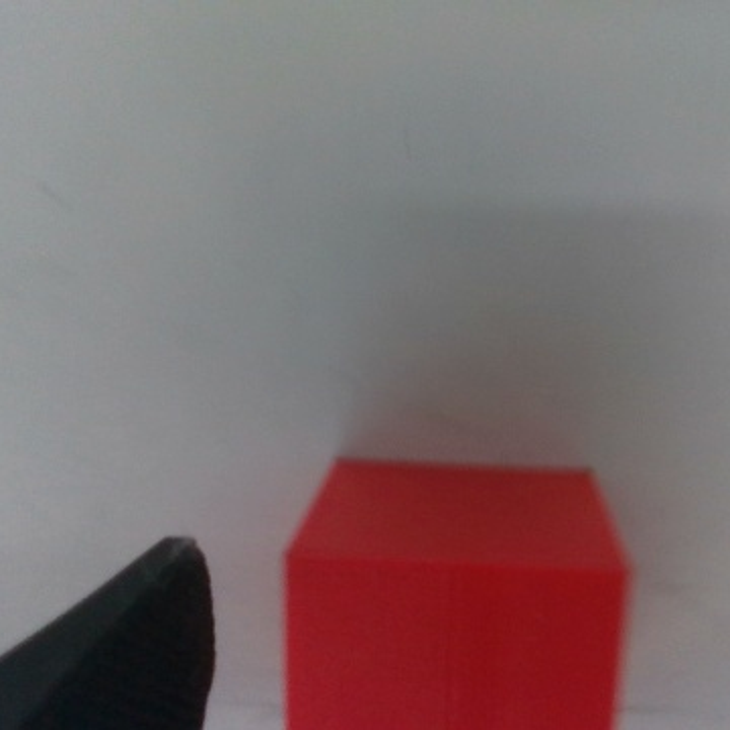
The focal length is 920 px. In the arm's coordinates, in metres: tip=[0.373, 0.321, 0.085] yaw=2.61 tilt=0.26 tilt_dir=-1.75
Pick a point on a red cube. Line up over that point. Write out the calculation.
Red cube: at (455, 589)
Where the gripper would land: (495, 550)
Gap right in the picture ≈ -0.006 m
Gap up in the picture ≈ -0.006 m
Picture right, in the arm's axes = (cos(yaw), sin(yaw)) = (cos(2.61), sin(2.61)) = (-0.862, 0.507)
Picture up, in the arm's axes = (-sin(yaw), cos(yaw)) = (-0.507, -0.862)
Move = gap right · picture right + gap up · picture up = -0.006 · (-0.862, 0.507) + (-0.006) · (-0.507, -0.862) = (0.008, 0.002) m
New position = tip + move = (0.373, 0.321) + (0.008, 0.002) = (0.381, 0.323) m
Length of the move = √(0.008² + 0.002²) = 0.008 m
Already lined up (within 0.02 m)? 0.008 < 0.02, so yes
